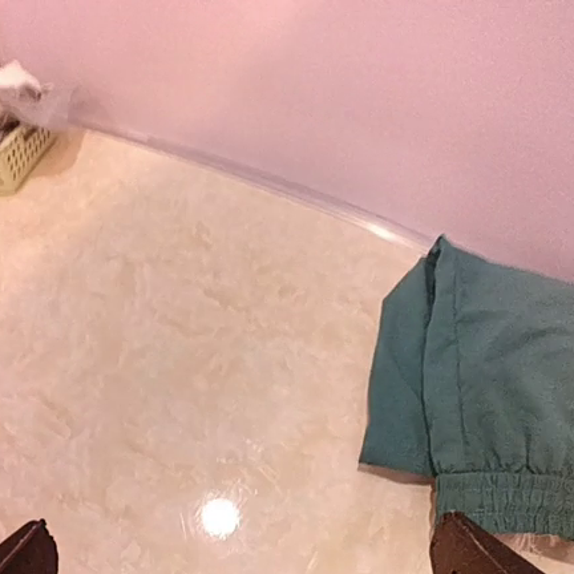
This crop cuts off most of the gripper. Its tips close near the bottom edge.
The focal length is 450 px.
Measured left/right from the fingertips, the elastic waistband sits 19.9 cm right.
The remaining forward travel before the fingers are even with the elastic waistband is 13.0 cm.
